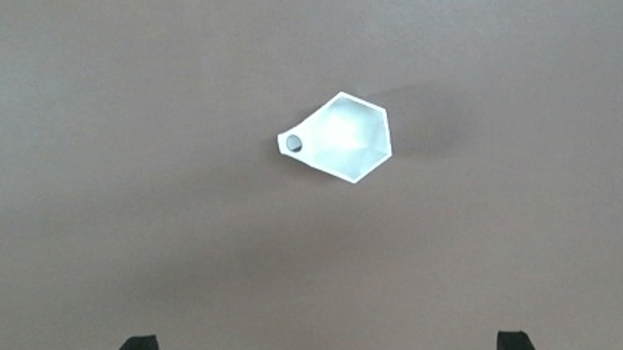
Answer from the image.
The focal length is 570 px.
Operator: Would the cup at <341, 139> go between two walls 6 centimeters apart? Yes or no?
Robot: no
